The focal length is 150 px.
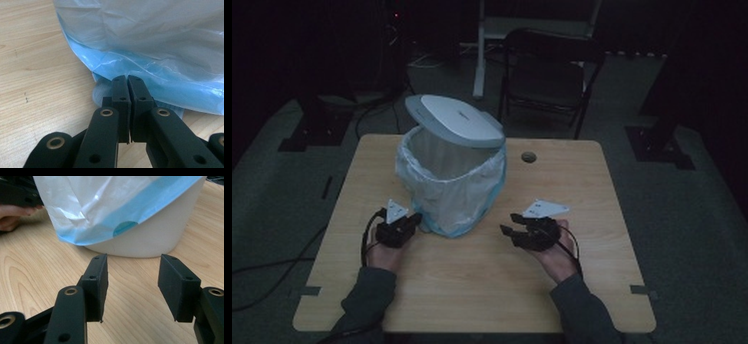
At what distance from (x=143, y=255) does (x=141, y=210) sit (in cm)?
9.3

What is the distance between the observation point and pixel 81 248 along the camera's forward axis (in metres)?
0.26

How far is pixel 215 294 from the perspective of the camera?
6.6cm

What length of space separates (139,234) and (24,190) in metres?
0.18

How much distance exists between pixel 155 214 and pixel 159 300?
0.11 m

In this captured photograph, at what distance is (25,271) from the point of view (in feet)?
0.79

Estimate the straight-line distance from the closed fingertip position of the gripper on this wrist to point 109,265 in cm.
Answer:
12.5

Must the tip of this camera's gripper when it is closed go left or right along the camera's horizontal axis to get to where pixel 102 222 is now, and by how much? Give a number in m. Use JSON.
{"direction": "left", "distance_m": 0.023}

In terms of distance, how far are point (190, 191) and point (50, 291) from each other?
0.21 m

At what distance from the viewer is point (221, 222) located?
279 mm

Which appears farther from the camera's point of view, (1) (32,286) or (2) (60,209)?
(1) (32,286)

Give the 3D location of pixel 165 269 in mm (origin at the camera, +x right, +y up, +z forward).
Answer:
(34, -6, 94)

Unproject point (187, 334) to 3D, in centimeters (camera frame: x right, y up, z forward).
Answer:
(8.5, -8.4, 16.7)

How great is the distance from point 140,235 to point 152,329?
0.12 meters

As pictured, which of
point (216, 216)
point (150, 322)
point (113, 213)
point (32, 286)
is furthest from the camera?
point (216, 216)

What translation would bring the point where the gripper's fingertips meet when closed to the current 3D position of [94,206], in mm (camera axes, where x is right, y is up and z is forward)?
(-30, 57, 32)

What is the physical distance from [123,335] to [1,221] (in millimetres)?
276

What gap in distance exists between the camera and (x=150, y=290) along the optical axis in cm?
20.4

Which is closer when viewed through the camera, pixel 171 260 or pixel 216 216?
pixel 171 260

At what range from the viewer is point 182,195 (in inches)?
6.01

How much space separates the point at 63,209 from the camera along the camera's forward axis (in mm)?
177

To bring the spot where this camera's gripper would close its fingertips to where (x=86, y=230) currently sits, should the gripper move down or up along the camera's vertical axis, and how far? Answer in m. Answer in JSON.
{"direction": "up", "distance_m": 0.039}

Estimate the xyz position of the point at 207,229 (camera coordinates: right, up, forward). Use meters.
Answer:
(0.175, 0.056, 0.270)

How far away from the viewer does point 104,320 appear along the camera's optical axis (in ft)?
0.60

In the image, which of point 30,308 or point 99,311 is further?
point 30,308

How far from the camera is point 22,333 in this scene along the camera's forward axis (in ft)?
0.18

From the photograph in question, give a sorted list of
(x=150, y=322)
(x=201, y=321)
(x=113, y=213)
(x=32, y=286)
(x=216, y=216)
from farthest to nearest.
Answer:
(x=216, y=216) → (x=32, y=286) → (x=150, y=322) → (x=113, y=213) → (x=201, y=321)
